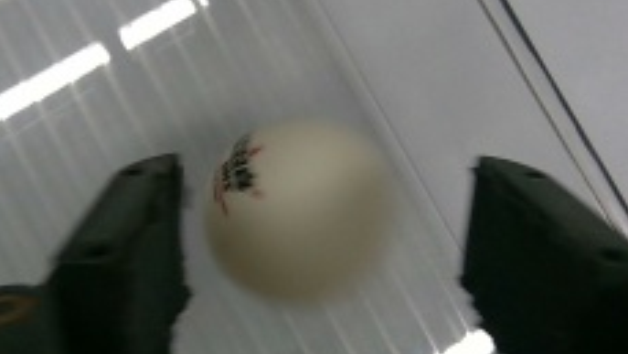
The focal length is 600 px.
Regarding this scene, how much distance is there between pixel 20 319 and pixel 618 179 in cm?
16.3

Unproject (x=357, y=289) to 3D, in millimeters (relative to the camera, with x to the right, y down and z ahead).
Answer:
(12, 31, 166)

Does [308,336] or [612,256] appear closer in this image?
[612,256]

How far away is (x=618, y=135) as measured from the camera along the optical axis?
175mm

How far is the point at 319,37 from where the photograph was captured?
0.167 metres

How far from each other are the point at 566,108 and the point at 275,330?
0.338 ft

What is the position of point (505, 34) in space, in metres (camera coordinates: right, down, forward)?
(0.054, -0.040, 0.173)

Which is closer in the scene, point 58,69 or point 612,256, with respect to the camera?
point 612,256

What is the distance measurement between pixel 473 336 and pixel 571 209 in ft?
0.299

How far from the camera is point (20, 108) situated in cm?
15.8

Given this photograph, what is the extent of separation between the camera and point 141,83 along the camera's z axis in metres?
0.162

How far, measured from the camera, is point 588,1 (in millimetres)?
176

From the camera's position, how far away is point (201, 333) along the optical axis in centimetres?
16.1

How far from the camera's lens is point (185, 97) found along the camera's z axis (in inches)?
6.41

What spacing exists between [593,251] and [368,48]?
105 mm

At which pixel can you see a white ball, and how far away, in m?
(303,212), 0.089 m

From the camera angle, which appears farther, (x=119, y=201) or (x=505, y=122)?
(x=505, y=122)

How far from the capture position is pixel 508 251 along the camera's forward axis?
89mm
